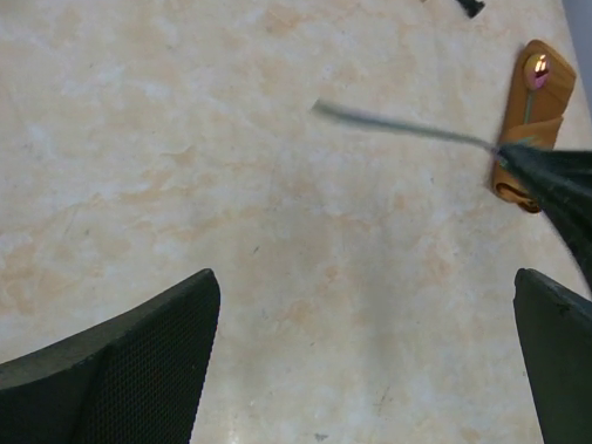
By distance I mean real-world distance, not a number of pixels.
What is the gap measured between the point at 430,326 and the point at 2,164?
370 millimetres

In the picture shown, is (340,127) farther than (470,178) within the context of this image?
No

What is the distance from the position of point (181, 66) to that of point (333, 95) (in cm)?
14.7

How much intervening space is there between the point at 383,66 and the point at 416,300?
0.253 m

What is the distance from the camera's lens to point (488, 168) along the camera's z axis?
58.3 cm

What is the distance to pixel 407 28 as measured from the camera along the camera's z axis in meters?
0.574

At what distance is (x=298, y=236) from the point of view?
438 mm

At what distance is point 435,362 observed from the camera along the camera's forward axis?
0.474 metres

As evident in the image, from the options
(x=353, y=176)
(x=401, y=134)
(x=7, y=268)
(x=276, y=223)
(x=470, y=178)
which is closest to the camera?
(x=7, y=268)

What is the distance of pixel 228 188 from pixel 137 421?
32.4cm

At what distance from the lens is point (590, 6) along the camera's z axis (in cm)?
80.3

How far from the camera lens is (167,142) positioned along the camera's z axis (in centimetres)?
40.3

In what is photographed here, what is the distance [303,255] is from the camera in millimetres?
434

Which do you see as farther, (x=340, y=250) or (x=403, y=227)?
(x=403, y=227)

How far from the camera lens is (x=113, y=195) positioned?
1.233ft

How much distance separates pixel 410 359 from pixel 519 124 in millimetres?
343

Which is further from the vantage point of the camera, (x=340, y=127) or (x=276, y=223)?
(x=340, y=127)

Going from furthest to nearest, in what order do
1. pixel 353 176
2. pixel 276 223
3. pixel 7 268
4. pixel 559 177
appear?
pixel 353 176 > pixel 276 223 > pixel 7 268 > pixel 559 177

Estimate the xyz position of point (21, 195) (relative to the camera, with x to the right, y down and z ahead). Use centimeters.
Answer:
(-17.3, -1.7, 34.9)

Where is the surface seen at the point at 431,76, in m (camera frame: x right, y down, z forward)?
(0.159, -0.170, 0.573)

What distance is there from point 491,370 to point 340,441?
0.195m

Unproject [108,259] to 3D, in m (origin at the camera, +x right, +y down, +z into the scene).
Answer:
(-0.125, 0.025, 0.364)

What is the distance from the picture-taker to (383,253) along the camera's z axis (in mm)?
477
